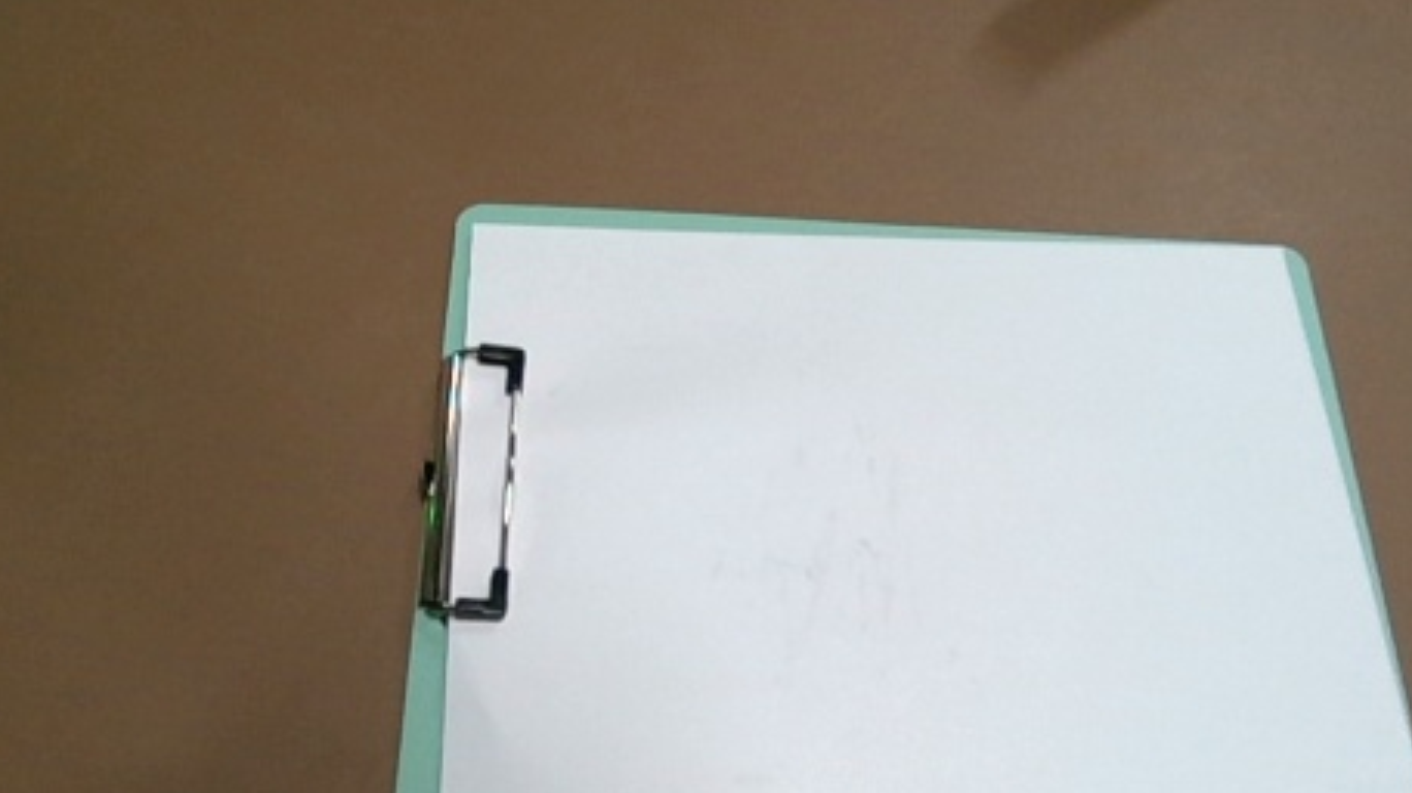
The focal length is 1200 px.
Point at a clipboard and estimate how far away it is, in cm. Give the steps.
Position in the image: (843, 531)
Opposite edges: (424, 516), (1368, 547)
Span in the image = √((1368 − 424)² + (547 − 516)²) = 945 px
True span ≈ 30.9 cm
Distance = focal length × true span ÷ span in the image = 1200 × 30.9 ÷ 945 = 39.2 cm
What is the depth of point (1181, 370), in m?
0.42
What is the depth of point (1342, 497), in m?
0.40
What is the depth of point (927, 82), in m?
0.47
